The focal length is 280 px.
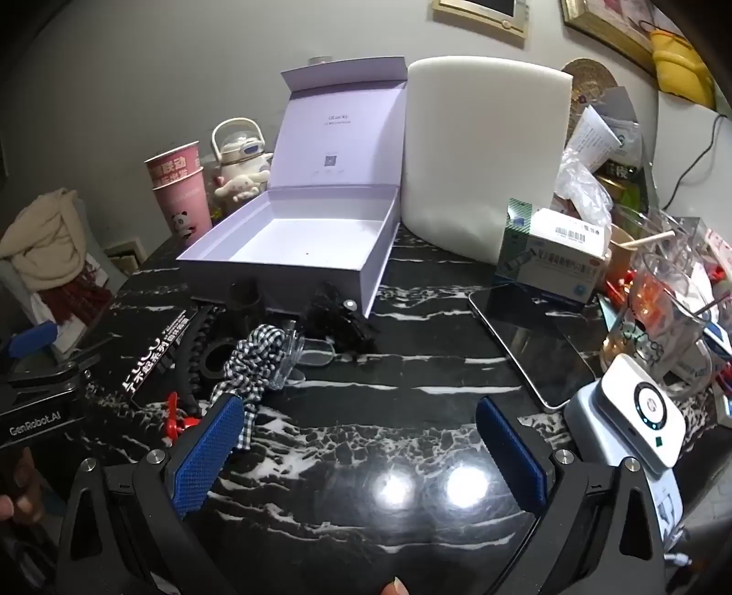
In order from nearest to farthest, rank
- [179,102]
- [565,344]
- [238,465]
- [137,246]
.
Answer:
[238,465] < [565,344] < [179,102] < [137,246]

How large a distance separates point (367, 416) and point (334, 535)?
0.288 ft

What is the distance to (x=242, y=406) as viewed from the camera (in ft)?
0.351

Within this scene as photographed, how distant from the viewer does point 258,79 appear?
0.483 m

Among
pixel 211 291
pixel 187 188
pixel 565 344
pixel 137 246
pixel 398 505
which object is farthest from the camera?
pixel 137 246

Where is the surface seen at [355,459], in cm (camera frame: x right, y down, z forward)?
(-0.4, 9.6, 16.8)

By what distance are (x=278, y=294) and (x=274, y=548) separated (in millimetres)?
216

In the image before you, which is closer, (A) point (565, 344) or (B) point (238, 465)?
(B) point (238, 465)

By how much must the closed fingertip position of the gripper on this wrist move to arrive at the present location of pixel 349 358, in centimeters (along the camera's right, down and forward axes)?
(-1.1, 0.1, 10.2)

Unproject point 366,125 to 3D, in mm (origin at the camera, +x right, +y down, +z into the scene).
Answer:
(10, -299, 382)

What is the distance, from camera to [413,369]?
0.219m

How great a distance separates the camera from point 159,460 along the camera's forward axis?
60mm

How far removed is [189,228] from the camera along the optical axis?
0.348 meters

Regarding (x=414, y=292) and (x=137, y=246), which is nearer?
(x=414, y=292)

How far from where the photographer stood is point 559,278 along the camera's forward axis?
0.807 ft

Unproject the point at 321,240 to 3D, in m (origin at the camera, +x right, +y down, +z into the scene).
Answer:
(-0.055, -0.101, 0.382)

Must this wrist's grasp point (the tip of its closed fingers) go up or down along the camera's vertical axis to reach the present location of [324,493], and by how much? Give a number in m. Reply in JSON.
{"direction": "down", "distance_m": 0.077}

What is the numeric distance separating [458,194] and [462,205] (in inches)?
0.57

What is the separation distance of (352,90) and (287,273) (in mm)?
387

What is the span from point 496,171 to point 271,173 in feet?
1.165

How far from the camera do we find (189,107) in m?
0.511

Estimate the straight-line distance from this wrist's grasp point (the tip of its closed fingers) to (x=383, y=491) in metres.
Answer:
0.078

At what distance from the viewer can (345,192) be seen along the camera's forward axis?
1.317ft

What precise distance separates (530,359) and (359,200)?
1.059 ft

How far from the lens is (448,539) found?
0.121m

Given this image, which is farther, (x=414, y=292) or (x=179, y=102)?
(x=179, y=102)

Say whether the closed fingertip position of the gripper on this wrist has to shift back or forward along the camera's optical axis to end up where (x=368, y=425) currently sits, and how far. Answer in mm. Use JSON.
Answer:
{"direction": "forward", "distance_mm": 57}
